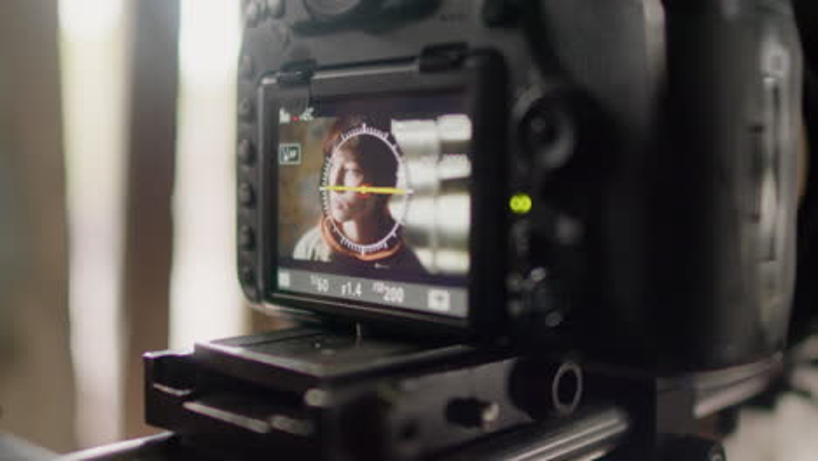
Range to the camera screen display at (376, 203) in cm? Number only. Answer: 32.8
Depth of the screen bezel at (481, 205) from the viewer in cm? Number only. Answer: 30.2
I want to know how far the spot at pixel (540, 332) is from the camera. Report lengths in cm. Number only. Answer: 30.0
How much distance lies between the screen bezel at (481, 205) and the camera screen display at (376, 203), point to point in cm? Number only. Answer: 3.7
